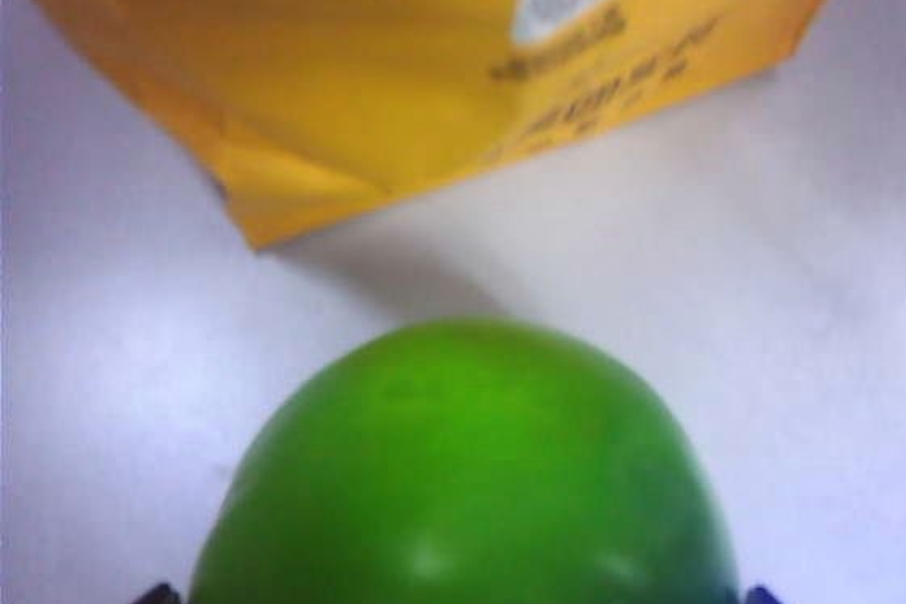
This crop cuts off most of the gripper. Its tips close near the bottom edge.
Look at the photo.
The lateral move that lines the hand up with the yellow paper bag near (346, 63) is 1.3 cm left.
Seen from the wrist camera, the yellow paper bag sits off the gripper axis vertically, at 6.2 cm up.
